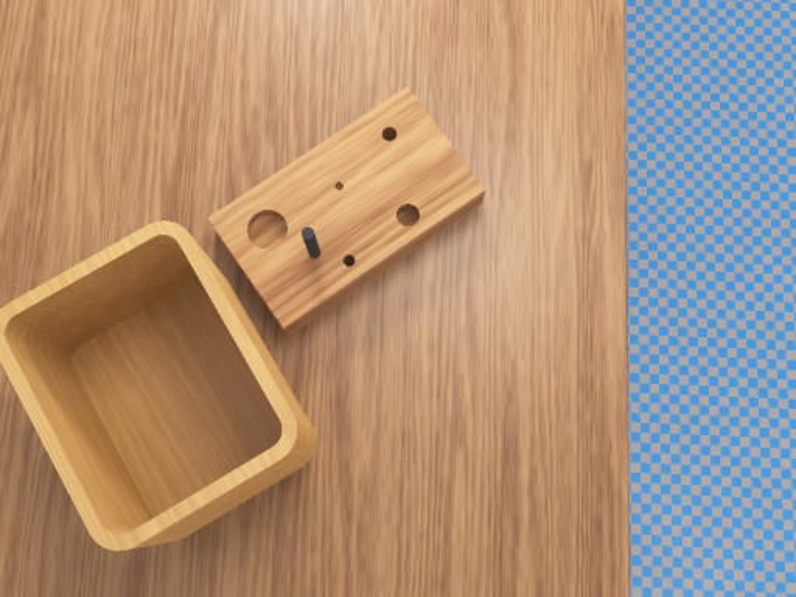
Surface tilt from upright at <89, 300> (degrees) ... 0
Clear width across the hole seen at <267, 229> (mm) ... 26
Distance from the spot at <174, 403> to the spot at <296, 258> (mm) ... 120
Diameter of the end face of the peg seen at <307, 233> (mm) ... 8
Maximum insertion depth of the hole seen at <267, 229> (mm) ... 12
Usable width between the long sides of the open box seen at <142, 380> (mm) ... 104
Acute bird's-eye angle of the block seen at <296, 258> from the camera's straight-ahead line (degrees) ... 56
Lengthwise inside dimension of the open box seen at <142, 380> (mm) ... 132
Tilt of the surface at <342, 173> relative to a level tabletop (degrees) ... 0
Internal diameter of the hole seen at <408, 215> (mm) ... 15
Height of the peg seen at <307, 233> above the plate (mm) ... 45
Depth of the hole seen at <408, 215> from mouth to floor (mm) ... 15
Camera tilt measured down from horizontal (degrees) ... 78
